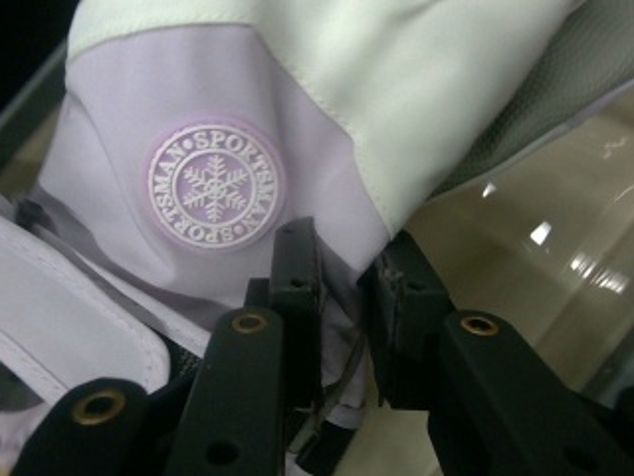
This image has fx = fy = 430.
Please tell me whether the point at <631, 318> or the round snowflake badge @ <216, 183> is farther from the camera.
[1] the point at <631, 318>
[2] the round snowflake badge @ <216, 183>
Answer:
[1]
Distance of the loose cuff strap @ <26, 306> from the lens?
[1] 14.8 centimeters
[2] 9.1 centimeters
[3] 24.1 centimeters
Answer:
[2]
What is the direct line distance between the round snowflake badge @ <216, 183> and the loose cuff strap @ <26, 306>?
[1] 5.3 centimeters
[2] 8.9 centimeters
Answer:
[1]
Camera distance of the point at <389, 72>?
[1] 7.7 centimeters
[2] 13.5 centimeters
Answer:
[1]
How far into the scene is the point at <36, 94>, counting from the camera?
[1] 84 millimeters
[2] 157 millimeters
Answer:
[2]
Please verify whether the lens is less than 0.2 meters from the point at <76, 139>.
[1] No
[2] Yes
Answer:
[2]
